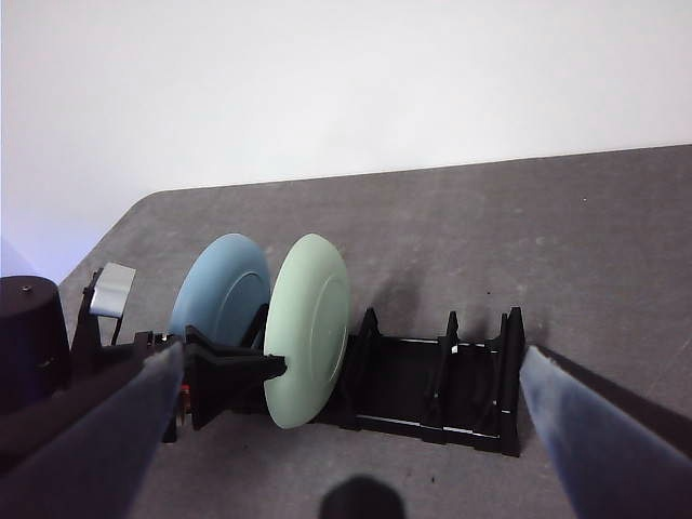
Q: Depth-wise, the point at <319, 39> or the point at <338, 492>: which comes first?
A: point at <338, 492>
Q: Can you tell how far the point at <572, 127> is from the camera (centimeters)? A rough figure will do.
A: 74
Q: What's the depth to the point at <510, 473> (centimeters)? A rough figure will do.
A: 46
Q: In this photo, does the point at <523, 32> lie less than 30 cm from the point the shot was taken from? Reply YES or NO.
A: NO
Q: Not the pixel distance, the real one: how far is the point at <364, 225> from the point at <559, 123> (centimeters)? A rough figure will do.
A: 34
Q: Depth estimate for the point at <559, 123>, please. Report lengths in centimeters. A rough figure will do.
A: 75
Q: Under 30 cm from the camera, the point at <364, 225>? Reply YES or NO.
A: NO
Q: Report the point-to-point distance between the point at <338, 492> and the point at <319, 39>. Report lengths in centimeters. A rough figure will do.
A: 64
